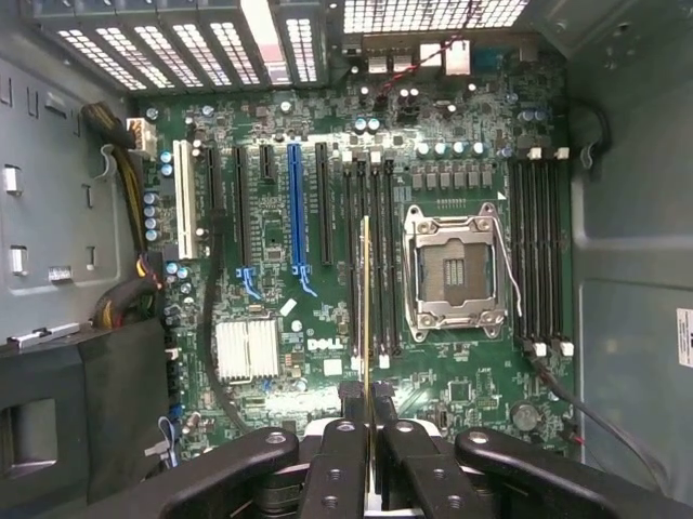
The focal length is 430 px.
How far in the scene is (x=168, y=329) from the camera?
1.062ft

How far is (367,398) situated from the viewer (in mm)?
146

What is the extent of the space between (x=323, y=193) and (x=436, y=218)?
8.7cm

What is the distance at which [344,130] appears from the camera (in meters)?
0.321

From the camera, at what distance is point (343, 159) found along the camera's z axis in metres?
0.308

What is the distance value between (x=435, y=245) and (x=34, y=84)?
0.866 ft

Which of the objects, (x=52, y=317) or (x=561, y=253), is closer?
(x=52, y=317)

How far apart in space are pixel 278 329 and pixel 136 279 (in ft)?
0.353

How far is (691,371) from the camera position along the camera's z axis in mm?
220

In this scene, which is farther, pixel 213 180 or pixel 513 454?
pixel 213 180

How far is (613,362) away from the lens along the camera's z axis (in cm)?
28.6

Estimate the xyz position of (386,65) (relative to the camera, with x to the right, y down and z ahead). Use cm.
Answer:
(2.9, -14.4, 30.5)

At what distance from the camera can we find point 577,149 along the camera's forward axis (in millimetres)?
315

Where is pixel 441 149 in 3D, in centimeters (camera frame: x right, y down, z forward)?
(7.2, -8.6, 31.8)

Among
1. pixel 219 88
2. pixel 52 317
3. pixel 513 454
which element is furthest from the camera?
pixel 219 88

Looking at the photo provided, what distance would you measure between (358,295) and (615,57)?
8.96 inches

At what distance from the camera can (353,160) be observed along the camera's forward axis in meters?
0.312

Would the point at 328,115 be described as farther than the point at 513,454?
Yes

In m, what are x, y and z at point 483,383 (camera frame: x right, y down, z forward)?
(0.107, 0.092, 0.328)

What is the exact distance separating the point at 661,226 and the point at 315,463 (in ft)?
0.809

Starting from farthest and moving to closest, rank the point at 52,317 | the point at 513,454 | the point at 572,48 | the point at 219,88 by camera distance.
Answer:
1. the point at 219,88
2. the point at 572,48
3. the point at 52,317
4. the point at 513,454

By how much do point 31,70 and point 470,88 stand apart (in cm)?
27.4

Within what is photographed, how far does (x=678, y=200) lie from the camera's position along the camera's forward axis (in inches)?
8.90
